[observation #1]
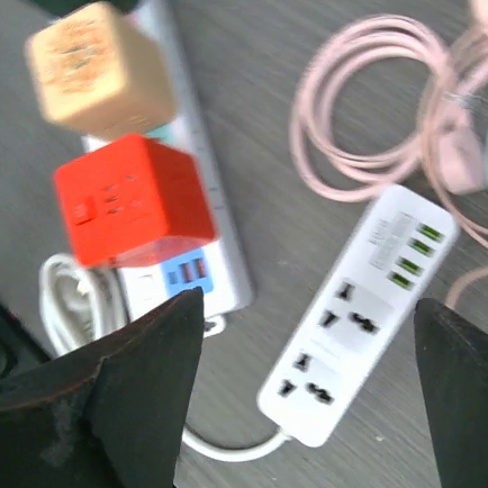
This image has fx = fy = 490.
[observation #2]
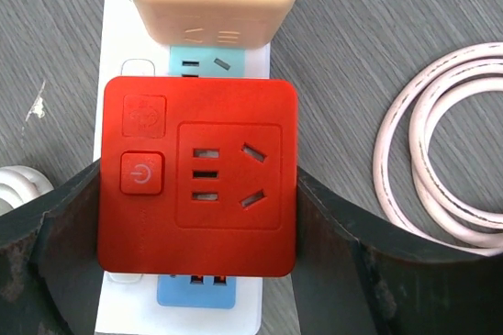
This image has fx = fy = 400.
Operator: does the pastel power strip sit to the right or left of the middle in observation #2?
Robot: left
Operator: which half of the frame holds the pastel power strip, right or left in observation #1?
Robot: right
